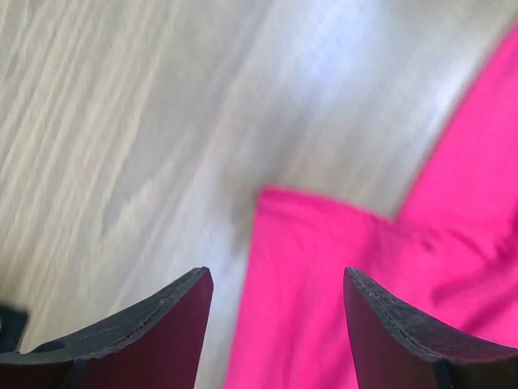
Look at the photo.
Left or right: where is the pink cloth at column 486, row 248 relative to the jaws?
right
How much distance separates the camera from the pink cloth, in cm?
24.7 centimeters
